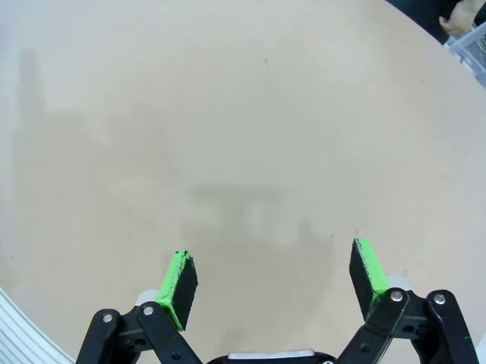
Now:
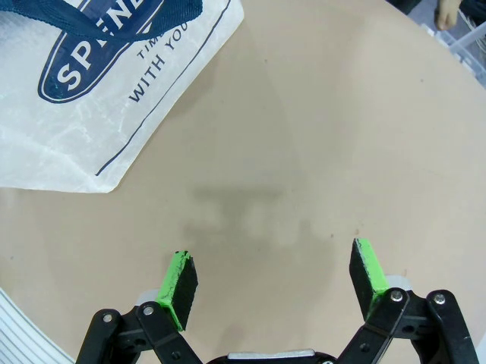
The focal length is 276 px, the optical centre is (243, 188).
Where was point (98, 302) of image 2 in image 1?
[97, 302]
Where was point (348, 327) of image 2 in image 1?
[348, 327]
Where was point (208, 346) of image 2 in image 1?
[207, 346]
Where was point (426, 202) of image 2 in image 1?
[425, 201]
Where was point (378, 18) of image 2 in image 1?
[377, 18]
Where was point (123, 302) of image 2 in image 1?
[122, 302]
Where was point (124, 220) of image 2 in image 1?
[123, 219]
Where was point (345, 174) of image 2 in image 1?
[344, 174]
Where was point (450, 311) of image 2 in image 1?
on the gripper
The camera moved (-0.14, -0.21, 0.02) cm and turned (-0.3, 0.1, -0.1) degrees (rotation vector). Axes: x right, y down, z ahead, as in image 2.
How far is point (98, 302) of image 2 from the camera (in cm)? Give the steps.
Match in image 1: (97, 302)
Lens distortion: too large to triangulate
Depth by eye ≈ 23.9 cm
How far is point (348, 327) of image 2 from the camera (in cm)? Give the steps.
Match in image 1: (348, 327)
Lens distortion: too large to triangulate
Depth by eye ≈ 25.5 cm
